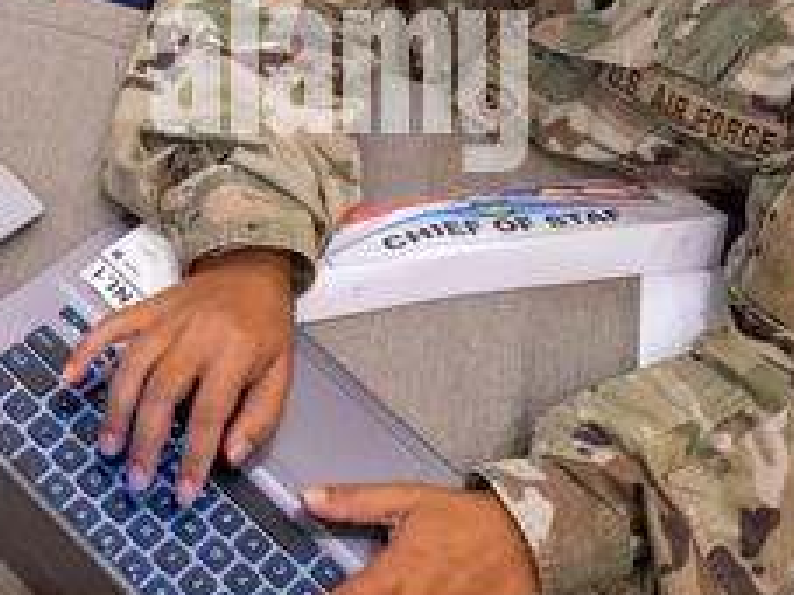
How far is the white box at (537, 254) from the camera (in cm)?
92.8
